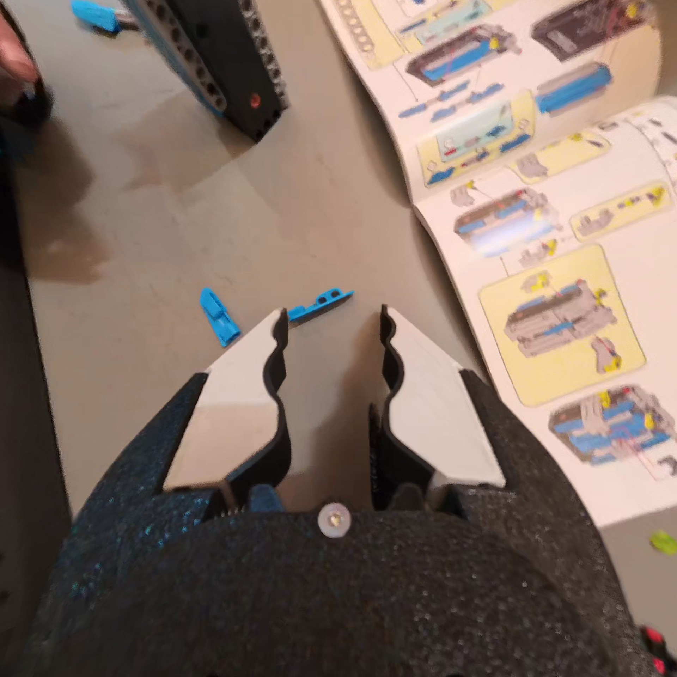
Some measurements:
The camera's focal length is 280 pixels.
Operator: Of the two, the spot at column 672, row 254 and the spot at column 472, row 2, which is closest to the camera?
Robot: spot at column 672, row 254
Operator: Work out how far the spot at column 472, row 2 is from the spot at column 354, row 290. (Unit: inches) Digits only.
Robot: 6.6
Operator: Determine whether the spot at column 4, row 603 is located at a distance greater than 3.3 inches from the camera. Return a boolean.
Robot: True
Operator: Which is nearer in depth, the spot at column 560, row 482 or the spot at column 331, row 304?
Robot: spot at column 560, row 482
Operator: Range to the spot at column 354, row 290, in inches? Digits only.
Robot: 6.3
